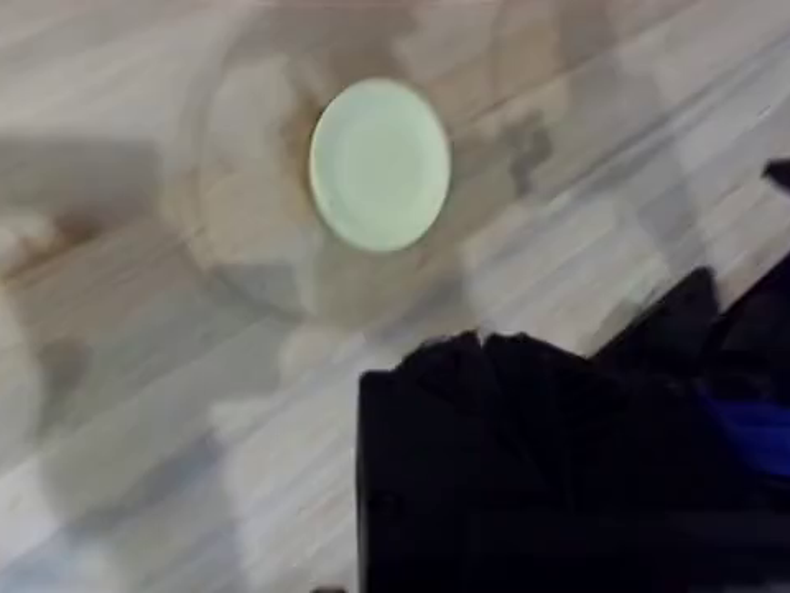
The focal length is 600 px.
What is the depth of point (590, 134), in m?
0.53
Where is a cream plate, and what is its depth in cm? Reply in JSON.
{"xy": [381, 165], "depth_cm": 42.3}
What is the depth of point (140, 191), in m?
0.35
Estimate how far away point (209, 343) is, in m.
0.38
